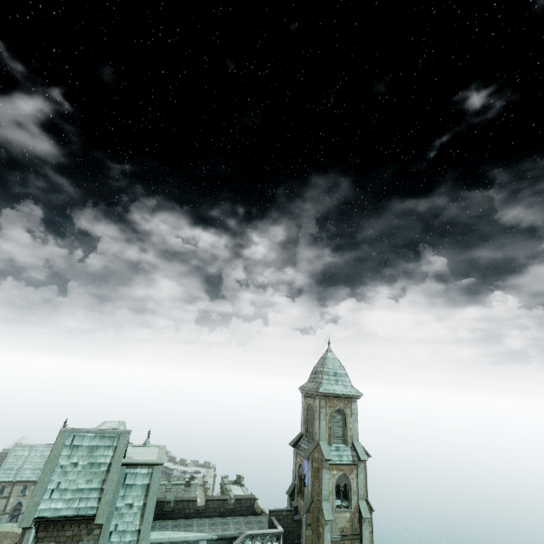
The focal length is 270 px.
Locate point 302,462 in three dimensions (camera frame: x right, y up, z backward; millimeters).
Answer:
(3347, -21167, -30172)

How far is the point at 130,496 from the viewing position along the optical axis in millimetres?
23141

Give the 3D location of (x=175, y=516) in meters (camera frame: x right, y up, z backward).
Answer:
(-9.84, -24.92, -27.73)

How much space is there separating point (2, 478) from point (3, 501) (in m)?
4.50

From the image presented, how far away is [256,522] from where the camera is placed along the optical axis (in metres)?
28.6

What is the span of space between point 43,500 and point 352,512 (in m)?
26.9

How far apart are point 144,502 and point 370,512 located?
22335mm

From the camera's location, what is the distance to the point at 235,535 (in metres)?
25.6

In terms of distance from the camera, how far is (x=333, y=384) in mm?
31984

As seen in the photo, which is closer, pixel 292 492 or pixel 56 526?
pixel 56 526

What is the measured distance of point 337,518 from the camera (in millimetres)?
26578

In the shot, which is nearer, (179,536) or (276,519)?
(179,536)

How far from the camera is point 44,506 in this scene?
20.2m

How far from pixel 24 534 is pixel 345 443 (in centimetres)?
2788

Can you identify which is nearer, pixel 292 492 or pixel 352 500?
pixel 352 500

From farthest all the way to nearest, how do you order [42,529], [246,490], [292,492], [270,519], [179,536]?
[246,490]
[292,492]
[270,519]
[179,536]
[42,529]

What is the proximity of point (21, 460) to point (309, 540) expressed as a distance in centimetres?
7396

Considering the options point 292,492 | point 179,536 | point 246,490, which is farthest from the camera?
point 246,490

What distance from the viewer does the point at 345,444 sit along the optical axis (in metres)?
29.9

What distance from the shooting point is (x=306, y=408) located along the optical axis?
1304 inches

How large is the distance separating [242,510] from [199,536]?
610 cm

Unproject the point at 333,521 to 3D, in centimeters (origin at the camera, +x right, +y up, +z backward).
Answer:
(596, -2415, -2633)

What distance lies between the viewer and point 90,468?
2250 cm
